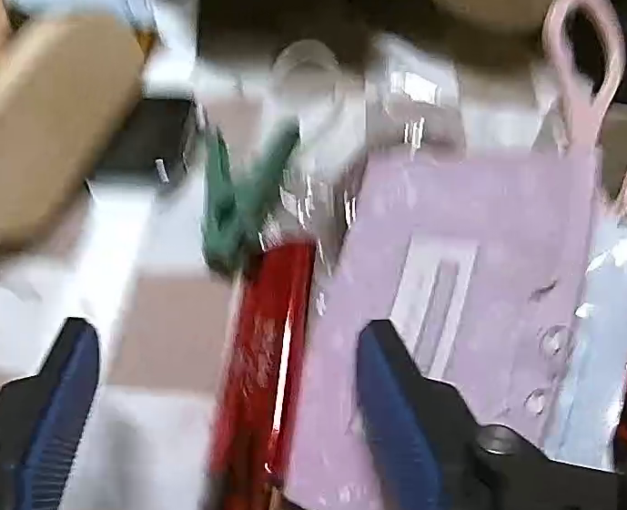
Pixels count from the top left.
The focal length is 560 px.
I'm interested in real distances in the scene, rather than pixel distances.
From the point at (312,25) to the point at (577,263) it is 166 mm.
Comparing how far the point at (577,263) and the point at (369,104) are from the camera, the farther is the point at (369,104).
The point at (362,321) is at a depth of 137 mm.
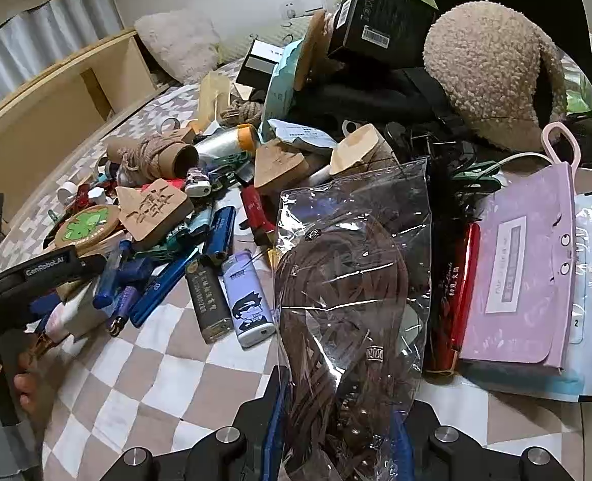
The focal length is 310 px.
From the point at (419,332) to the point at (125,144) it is 439 mm.
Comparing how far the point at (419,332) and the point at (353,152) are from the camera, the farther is the point at (353,152).
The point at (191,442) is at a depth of 133 mm.
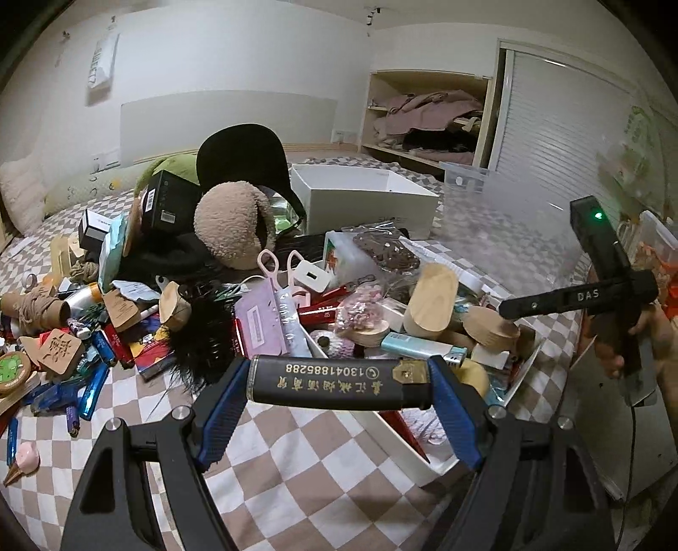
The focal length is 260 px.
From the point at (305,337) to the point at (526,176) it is 1132 mm.
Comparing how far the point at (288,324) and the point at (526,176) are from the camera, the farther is the point at (526,176).
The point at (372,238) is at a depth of 333 mm.
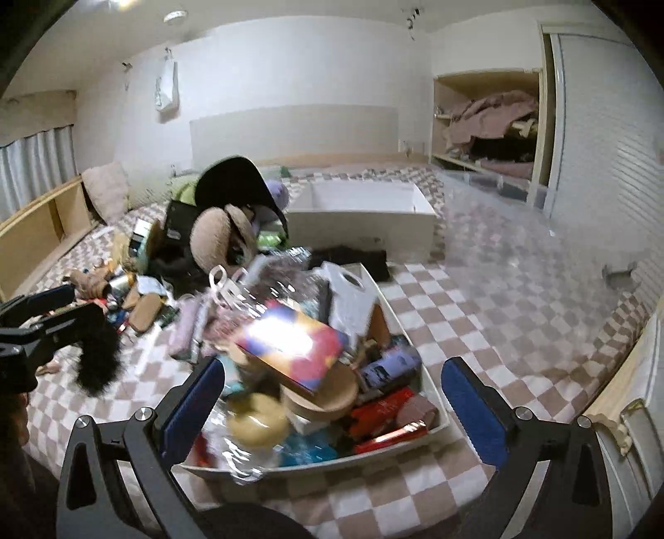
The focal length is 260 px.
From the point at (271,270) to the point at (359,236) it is 232 mm.
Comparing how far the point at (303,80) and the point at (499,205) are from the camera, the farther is the point at (303,80).
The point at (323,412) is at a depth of 187 mm.
